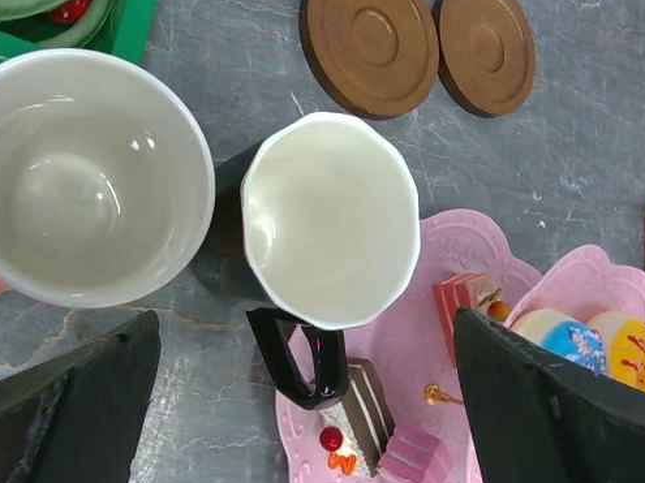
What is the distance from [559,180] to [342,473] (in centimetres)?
31.9

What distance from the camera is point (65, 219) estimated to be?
0.794ft

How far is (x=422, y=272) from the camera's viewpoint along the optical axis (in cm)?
36.1

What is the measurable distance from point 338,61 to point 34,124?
7.58 inches

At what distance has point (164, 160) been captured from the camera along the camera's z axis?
198 mm

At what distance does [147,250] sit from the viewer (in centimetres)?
20.9

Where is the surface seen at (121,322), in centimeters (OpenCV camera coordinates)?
(-10.3, 4.2, 25.9)

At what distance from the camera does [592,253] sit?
0.27m

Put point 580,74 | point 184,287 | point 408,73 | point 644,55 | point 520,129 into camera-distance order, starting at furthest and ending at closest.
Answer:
point 644,55 → point 580,74 → point 520,129 → point 408,73 → point 184,287

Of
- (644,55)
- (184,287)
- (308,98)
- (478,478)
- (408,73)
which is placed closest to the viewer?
(478,478)

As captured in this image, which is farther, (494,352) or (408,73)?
(408,73)

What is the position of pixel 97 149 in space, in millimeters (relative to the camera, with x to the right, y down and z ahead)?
(-105, -43, 235)

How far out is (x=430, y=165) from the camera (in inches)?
14.94

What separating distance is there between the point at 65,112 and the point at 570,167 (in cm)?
42.6

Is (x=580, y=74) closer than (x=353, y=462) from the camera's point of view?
No

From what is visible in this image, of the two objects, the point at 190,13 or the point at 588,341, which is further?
the point at 190,13

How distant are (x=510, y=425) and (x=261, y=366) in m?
0.21

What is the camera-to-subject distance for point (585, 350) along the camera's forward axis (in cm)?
21.8

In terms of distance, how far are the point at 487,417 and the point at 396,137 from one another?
27.0 centimetres

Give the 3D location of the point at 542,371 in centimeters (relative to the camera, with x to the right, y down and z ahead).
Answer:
(4.1, 2.5, 9.6)

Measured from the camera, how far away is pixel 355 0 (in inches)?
13.45

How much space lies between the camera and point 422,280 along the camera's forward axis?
361mm

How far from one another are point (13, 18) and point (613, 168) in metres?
0.51
